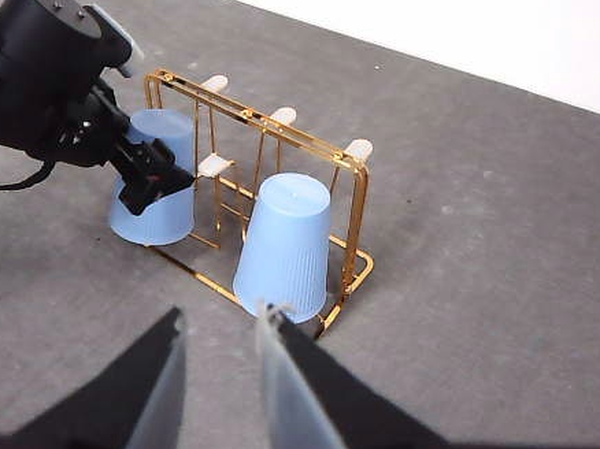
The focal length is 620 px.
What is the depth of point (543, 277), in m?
0.599
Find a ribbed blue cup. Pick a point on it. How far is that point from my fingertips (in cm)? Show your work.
Where the fingertips would meet: at (236, 349), depth ~ 12.3 cm
Ribbed blue cup: at (282, 262), depth ~ 47.6 cm
Forward = object depth - fingertip depth = 47.6 - 12.3 = 35.3 cm
Right of the fingertips ~ 3.9 cm
Down from the fingertips ~ 1.7 cm
Distance = sqrt(forward**2 + right**2 + down**2) = sqrt(35.3**2 + 3.9**2 + 1.7**2) = 35.6 cm
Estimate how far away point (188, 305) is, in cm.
57.9
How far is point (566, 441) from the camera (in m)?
0.487
